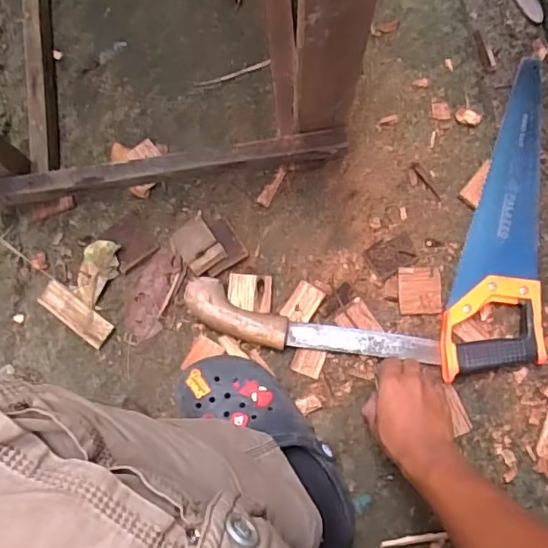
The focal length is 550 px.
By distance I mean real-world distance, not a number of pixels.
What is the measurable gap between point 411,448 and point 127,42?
64.0 cm

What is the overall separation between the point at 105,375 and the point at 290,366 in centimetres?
22.5

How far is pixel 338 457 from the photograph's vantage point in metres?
0.655

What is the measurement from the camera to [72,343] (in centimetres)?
68.3

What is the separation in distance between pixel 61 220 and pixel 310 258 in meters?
0.325

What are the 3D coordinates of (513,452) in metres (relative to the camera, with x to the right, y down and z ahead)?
(0.280, 0.208, 0.646)

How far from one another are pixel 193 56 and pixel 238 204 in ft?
0.730

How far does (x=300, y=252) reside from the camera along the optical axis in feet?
2.301

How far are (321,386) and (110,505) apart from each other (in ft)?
1.430

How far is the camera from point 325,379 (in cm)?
66.6

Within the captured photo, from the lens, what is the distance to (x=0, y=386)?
271mm

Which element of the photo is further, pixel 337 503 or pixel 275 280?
pixel 275 280

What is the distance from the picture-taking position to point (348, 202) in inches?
28.18

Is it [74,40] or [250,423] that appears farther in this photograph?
[74,40]

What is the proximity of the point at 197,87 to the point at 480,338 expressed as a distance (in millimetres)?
493

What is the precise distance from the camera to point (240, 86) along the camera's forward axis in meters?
0.751

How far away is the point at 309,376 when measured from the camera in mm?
669

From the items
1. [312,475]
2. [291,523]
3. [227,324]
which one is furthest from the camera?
[227,324]

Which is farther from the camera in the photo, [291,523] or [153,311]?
[153,311]

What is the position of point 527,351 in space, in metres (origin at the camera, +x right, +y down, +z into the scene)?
(0.300, 0.091, 0.654)

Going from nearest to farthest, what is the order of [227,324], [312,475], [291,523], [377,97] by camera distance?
1. [291,523]
2. [312,475]
3. [227,324]
4. [377,97]

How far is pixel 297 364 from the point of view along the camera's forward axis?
67.0 centimetres

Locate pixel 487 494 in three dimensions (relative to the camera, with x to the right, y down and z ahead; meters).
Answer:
(0.164, 0.168, 0.423)
